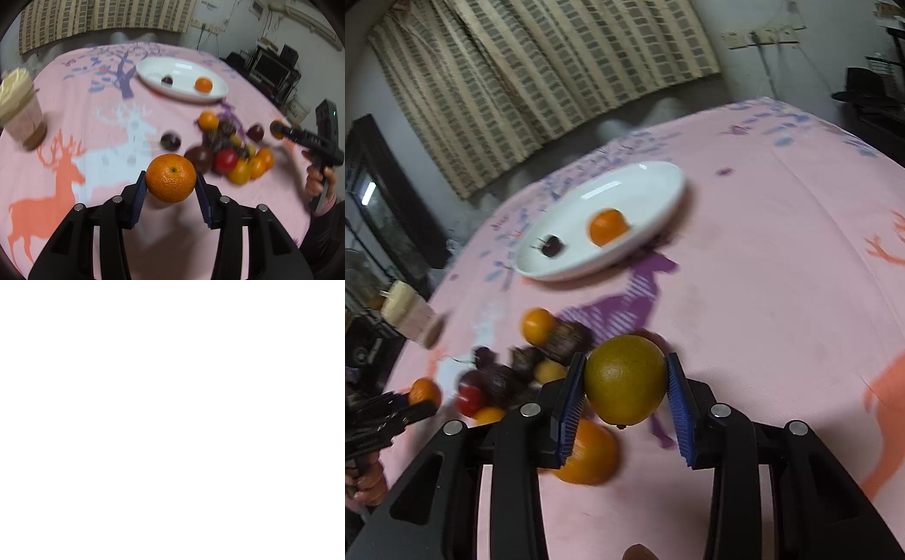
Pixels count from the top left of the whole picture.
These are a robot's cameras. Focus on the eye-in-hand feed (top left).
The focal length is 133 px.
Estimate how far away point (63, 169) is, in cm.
13.2
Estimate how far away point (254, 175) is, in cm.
17.2
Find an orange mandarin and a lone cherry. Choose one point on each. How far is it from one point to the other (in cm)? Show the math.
Orange mandarin: at (171, 177), depth ≈ 9.9 cm
Lone cherry: at (170, 141), depth ≈ 18.1 cm
Gap across the image ≈ 2.8 cm
Depth gap = 18.1 − 9.9 = 8.2 cm
Distance = √(gap across the image² + depth gap²) = √(2.8² + 8.2²) = 8.7 cm
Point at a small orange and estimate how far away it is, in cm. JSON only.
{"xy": [203, 84], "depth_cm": 29.8}
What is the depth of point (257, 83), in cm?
92.1
